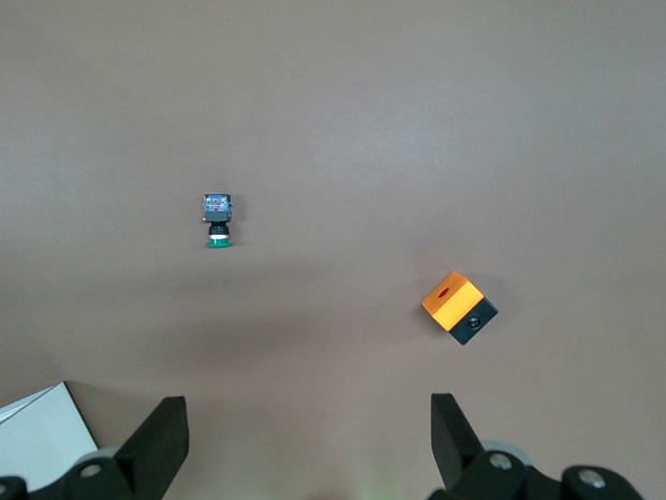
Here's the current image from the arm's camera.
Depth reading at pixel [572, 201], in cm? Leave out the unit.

63.5

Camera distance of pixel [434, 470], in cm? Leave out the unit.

69.7

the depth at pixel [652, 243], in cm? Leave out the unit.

64.4

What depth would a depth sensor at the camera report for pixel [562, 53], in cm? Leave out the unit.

60.5

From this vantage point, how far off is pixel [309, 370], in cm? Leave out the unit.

67.2

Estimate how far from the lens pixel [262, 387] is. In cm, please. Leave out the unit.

67.5

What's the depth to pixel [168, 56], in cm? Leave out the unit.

60.6

